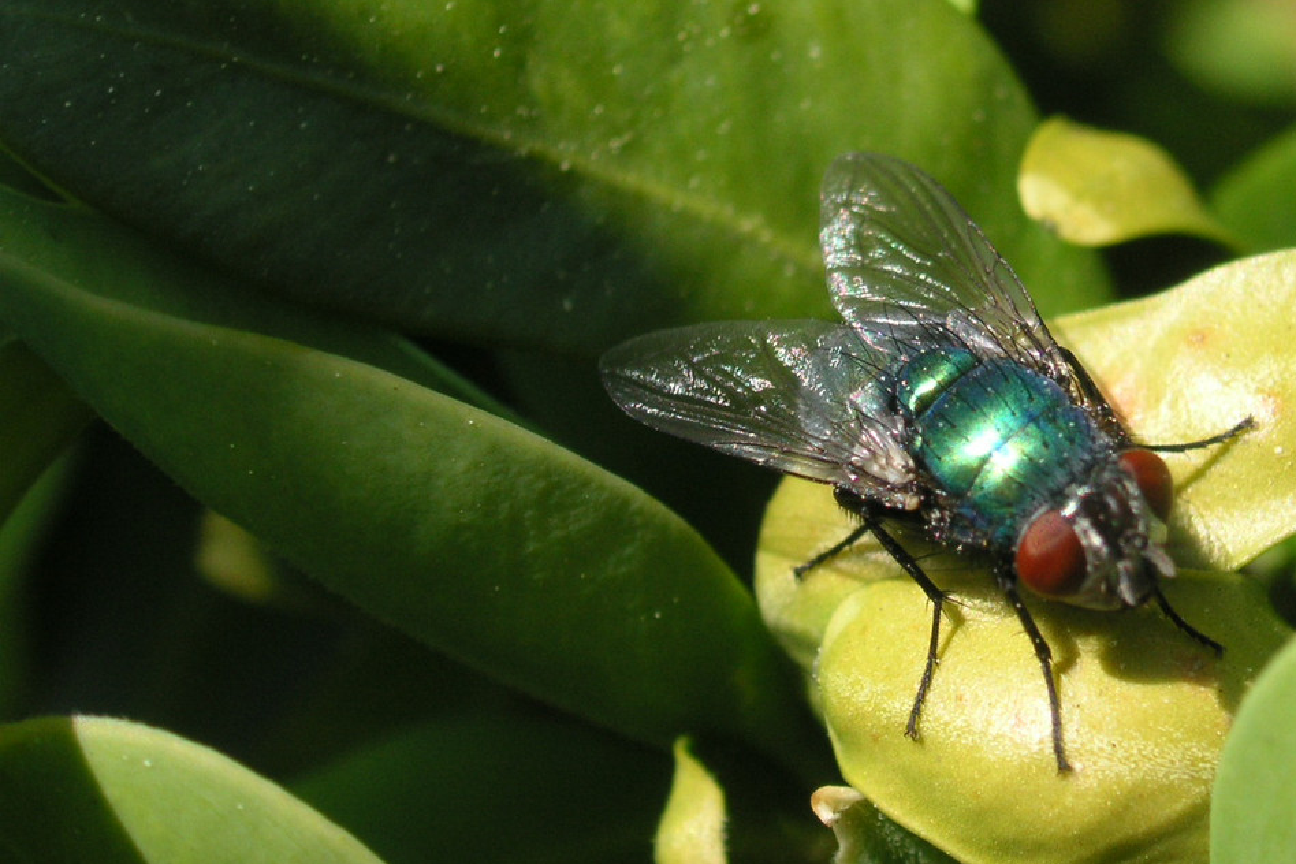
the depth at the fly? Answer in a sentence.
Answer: The fly sits about 2.1 inches away.
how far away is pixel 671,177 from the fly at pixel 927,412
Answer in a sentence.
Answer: The distance is about 0.3 inches.
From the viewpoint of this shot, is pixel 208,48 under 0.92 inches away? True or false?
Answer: false
